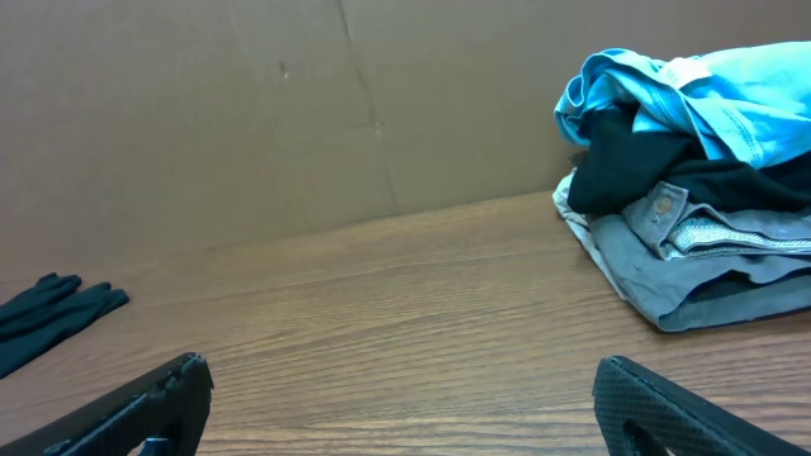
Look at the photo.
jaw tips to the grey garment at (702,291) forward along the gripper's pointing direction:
7.3 in
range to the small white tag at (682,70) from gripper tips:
15.0 in
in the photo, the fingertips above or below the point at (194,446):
above
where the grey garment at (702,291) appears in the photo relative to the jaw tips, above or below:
above
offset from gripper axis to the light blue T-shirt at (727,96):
10.4 in right / 1.2 in up
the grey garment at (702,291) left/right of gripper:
right
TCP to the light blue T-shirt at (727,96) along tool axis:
10.8 in
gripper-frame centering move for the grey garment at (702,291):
8.8 in right / 3.9 in down
